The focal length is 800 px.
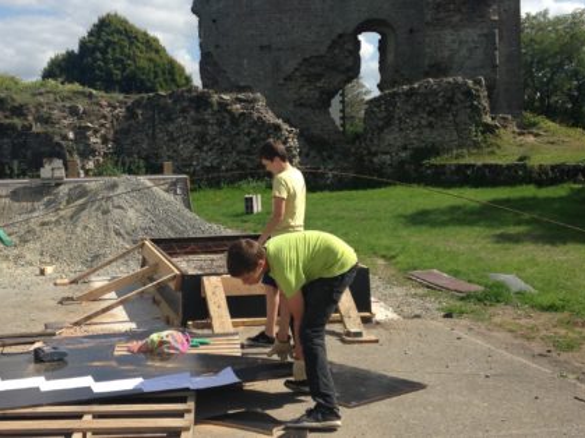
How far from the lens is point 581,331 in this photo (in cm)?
740

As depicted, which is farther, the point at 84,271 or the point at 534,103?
the point at 534,103

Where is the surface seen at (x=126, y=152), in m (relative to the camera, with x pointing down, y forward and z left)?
(-1.99, 23.82, 4.98)

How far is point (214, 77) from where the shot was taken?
1183 inches

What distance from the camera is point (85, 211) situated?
13.3 meters

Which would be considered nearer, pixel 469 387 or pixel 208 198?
pixel 469 387

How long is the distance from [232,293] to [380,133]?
1795cm

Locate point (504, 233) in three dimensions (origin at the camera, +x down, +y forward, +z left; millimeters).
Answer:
(232, 12928, -3344)

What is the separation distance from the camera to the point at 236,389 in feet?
17.9

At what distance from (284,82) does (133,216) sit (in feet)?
56.2

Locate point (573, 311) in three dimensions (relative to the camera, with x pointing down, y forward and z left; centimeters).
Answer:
(91, 807, -275)

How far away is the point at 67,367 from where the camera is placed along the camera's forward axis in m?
5.54

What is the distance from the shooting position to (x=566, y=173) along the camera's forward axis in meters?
19.6

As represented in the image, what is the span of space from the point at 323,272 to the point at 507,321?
3.45 meters

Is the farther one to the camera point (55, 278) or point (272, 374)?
point (55, 278)

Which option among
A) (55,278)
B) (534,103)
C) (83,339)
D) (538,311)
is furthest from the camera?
(534,103)

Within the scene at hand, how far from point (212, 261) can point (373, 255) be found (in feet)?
8.05

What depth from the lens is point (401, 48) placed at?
96.5ft

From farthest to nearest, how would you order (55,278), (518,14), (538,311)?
(518,14) → (55,278) → (538,311)

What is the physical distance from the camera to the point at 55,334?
707 centimetres

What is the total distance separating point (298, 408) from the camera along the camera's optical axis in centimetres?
527

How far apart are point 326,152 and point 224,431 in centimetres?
2258

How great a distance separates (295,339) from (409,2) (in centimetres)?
2549
